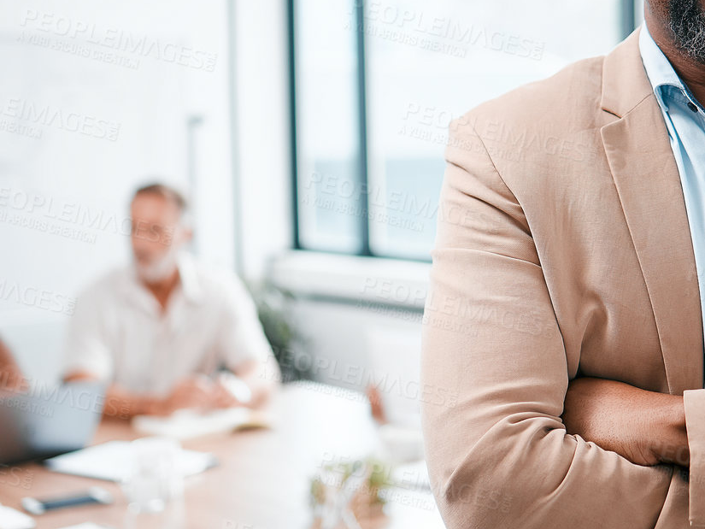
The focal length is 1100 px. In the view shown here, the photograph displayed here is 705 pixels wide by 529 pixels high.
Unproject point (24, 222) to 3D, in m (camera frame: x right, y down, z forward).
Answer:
(-1.53, -0.20, 5.21)

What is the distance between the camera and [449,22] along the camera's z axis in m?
5.33

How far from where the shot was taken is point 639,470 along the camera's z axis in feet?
3.94

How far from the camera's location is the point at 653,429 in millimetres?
1201

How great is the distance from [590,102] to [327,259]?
4519 millimetres

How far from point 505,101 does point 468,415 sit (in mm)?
403

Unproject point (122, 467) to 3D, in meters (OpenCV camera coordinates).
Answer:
(-0.62, 0.55, 3.04)

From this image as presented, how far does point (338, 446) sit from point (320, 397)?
2.26ft

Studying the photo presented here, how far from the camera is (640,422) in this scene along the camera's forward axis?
1.21 meters

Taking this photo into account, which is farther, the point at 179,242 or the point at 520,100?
the point at 179,242

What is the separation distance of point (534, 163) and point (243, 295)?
3.09m

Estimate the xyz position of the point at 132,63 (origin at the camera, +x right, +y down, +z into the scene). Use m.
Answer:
(-1.09, -1.00, 5.49)

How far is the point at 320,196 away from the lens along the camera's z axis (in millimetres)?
6047

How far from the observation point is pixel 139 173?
5.57m

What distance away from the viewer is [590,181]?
1.28 m

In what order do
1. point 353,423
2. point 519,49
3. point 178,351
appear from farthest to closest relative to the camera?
1. point 519,49
2. point 178,351
3. point 353,423

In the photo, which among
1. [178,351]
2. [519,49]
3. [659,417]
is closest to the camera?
[659,417]

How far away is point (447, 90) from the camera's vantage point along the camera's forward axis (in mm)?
5373

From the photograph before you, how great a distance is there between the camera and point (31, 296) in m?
5.23

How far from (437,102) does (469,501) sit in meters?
4.34

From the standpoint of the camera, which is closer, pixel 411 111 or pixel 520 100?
pixel 520 100

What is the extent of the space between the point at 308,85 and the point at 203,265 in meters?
1.99

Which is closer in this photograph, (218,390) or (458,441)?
(458,441)
